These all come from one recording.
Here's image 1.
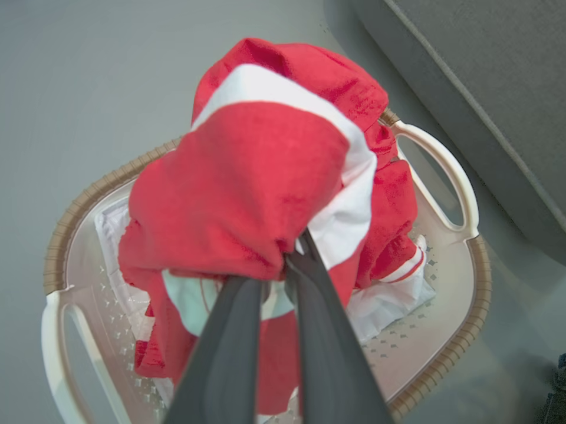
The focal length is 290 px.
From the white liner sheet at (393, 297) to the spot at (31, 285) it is 37.4 centimetres.
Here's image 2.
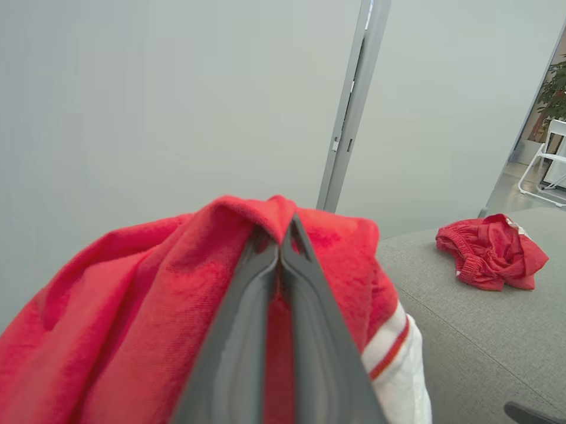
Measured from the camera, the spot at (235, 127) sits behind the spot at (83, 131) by 13.3 centimetres.
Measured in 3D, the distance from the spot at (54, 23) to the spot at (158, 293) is 48.9 centimetres.
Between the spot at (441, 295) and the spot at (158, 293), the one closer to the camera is the spot at (158, 293).
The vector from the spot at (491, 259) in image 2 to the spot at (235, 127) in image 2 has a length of 50.1 centimetres.
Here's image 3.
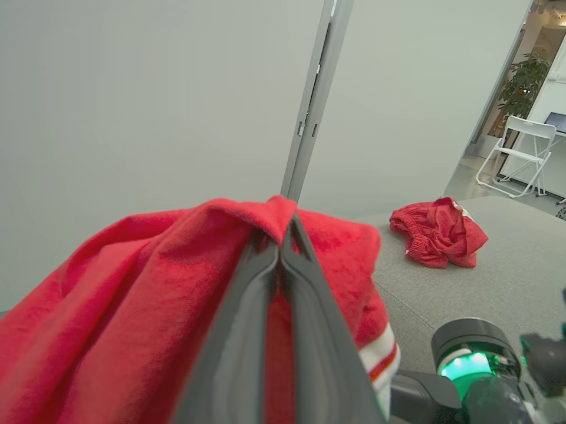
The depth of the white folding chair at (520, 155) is 306.2 centimetres.
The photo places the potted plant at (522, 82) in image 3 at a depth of 368.2 centimetres.
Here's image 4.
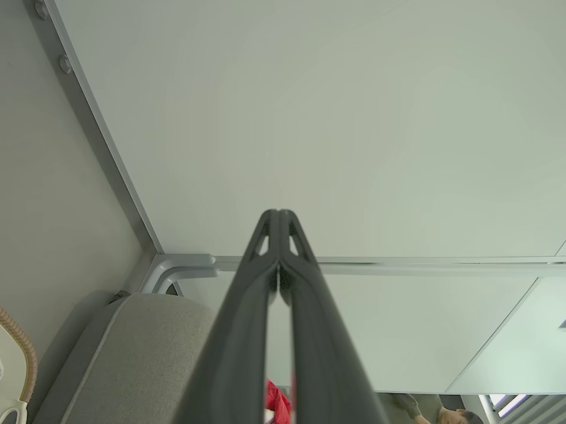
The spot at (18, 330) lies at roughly 34.3 centimetres from the camera.
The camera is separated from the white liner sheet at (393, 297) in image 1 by 26.9 centimetres.
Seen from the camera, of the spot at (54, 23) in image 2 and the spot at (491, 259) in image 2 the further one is the spot at (491, 259) in image 2.
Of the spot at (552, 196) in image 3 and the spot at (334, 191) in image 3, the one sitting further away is the spot at (552, 196) in image 3.
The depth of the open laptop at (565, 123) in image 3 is 312.5 centimetres.
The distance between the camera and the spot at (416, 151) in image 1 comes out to 43.6 centimetres.
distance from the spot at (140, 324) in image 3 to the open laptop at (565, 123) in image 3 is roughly 448.7 centimetres
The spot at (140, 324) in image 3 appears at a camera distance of 8.2 centimetres.
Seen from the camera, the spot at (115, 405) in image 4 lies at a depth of 46.5 centimetres.
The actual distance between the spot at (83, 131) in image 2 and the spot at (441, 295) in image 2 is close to 62.4 centimetres.
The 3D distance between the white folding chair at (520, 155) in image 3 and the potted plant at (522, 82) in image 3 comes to 137.6 centimetres.
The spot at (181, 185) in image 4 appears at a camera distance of 70.1 centimetres.
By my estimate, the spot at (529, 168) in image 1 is 31.5 centimetres from the camera.
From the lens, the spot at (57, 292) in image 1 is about 16.6 centimetres away.
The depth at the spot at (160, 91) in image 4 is 55.0 centimetres.
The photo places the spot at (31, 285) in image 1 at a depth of 29.5 centimetres.
